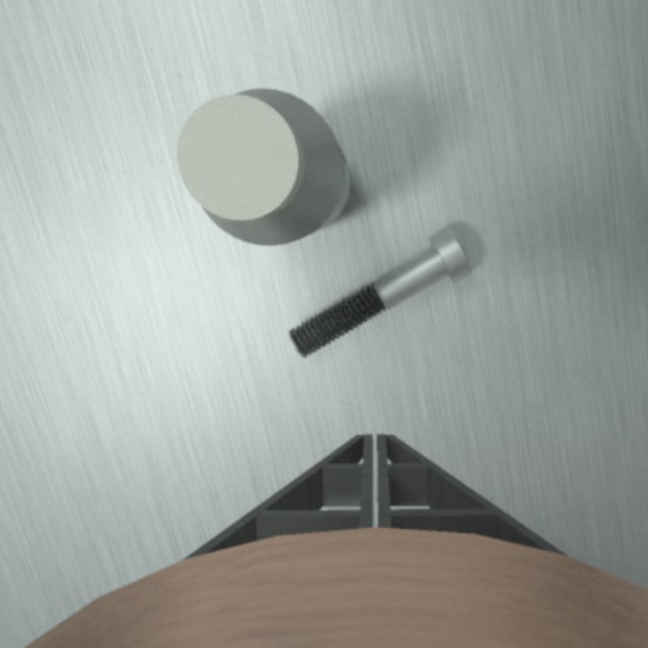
Break down the path from the hand to the bolt into its three gripper-frame parts. Give it in inches.

right: 0 inches, up: 1 inch, forward: 5 inches

Fingertips: closer than 1.5 inches to the bottle?
(1) No (2) Yes

(1) No

